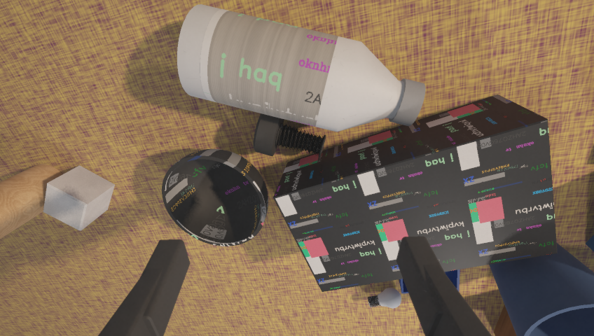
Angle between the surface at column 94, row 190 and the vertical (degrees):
0°
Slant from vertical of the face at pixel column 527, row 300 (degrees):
7°
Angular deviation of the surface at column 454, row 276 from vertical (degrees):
8°
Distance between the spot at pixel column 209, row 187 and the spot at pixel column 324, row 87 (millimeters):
170mm
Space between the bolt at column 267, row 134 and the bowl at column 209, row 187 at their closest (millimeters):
12mm
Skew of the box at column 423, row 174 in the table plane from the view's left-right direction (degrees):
23°
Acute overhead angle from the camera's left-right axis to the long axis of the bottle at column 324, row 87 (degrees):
12°
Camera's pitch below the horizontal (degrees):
62°
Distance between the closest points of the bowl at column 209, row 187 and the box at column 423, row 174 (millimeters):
15mm
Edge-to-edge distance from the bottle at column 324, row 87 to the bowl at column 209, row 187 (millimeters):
41mm
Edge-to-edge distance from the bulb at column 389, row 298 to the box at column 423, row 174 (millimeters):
72mm
